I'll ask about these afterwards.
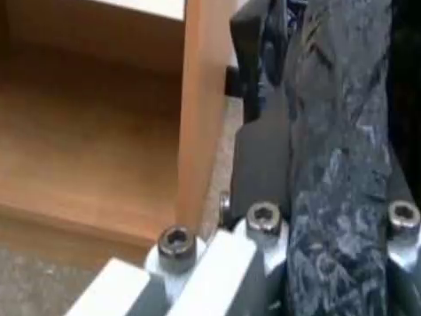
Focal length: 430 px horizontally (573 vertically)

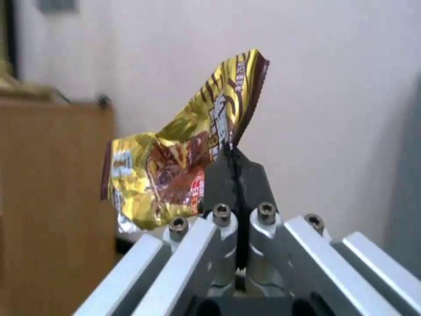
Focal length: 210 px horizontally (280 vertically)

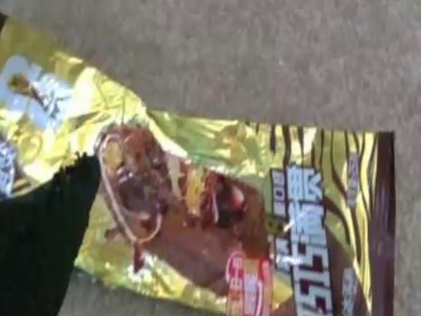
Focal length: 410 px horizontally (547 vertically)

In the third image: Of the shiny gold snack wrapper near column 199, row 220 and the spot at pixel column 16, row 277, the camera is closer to the spot at pixel column 16, row 277.
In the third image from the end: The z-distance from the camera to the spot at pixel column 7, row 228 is 559 millimeters.
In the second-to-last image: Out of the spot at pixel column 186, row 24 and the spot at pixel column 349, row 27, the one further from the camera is the spot at pixel column 186, row 24.
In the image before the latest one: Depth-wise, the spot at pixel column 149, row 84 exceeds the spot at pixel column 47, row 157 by 249 millimeters.
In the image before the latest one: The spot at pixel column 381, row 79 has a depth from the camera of 572 millimeters.
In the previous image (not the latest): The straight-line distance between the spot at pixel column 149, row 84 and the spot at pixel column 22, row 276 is 517 millimeters.
